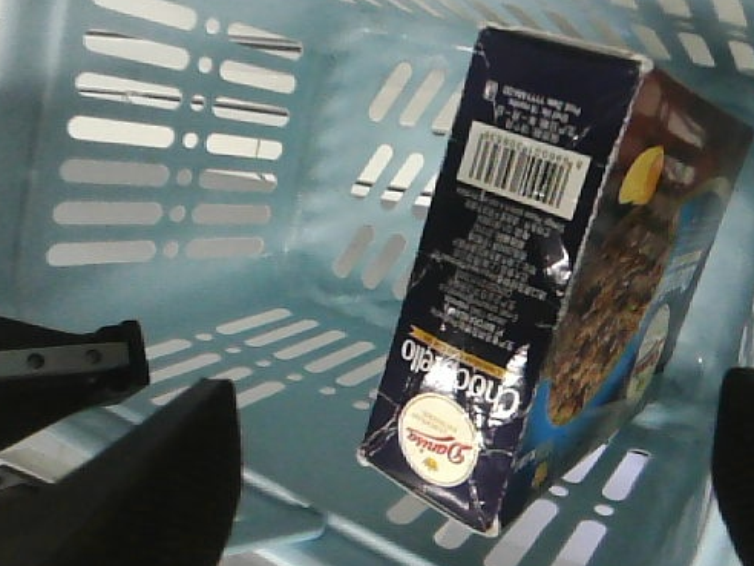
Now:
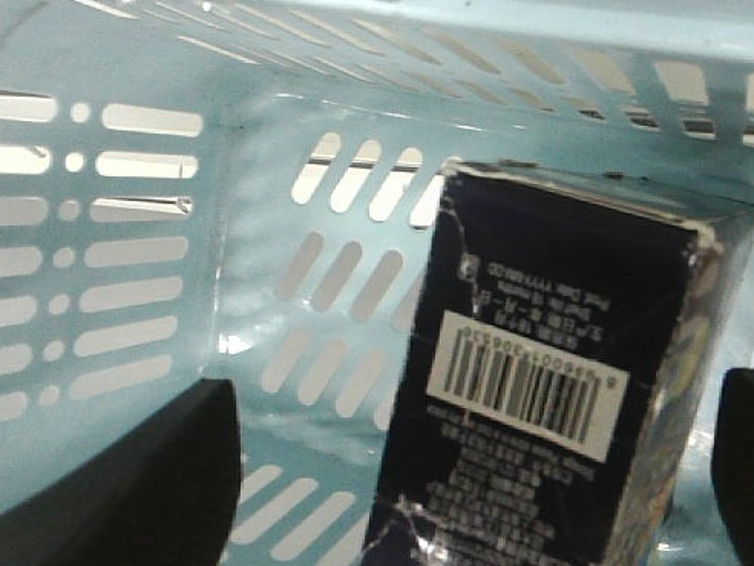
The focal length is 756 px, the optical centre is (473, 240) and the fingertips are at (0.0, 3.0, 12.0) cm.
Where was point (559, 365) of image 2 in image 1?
[545, 155]
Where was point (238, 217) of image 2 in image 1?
[324, 131]
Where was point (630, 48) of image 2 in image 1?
out of view
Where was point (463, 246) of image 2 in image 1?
[488, 75]
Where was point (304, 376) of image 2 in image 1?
[368, 264]
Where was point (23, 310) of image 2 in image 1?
[158, 176]
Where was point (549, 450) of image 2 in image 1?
[536, 214]
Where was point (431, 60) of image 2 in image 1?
out of view
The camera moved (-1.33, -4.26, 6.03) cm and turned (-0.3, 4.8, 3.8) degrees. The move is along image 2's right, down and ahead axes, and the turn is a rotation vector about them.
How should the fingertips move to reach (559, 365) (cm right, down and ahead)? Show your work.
Match in image 1: (545, 155)
Lens distortion: small
Without the rotation = (545, 155) rotated by (0.3, -4.8, -3.8) degrees = (476, 149)
Disparity in y = 149 - 365 = -216 px
Pixels from centre = 149 - 240 = -91 px
Depth = (focal length * move down - pixels from centre * move ahead) / disparity = (756 * (-4.26) - (-91) * 6.03) / (-216) = (-3220.56 - (-548.73)) / (-216) = -2671.83 / (-216) = 12.4 cm
Right of the camera = (x - centre x) * depth / focal length = (559 - 473) * 12.4 / 756 = 1.4 cm
Down from the camera = (y - centre y) * depth / focal length = (365 - 240) * 12.4 / 756 = 2.1 cm
Offset = (right, down, depth) - fingertips = (1.4, 2.1, 12.4) - (0.0, 3.0, 12.0) = (1.4, -0.9, 0.4) cm
Between the fingers? maybe
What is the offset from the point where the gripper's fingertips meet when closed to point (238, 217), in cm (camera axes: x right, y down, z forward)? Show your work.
Match in image 1: (324, 131)
Lens distortion: small
Without the rotation = (324, 131) rotated by (0.3, -4.8, -3.8) degrees = (250, 137)
Disparity in y = 137 - 217 = -80 px
Pixels from centre = 137 - 240 = -103 px
Depth = (focal length * move down - pixels from centre * move ahead) / disparity = (756 * (-4.26) - (-103) * 6.03) / (-80) = (-3220.56 - (-621.09)) / (-80) = -2599.47 / (-80) = 32.5 cm
Right of the camera = (x - centre x) * depth / focal length = (238 - 473) * 32.5 / 756 = -10.1 cm
Down from the camera = (y - centre y) * depth / focal length = (217 - 240) * 32.5 / 756 = -1.0 cm
Offset = (right, down, depth) - fingertips = (-10.1, -1.0, 32.5) - (0.0, 3.0, 12.0) = (-10.1, -4.0, 20.5) cm
Between the fingers? no
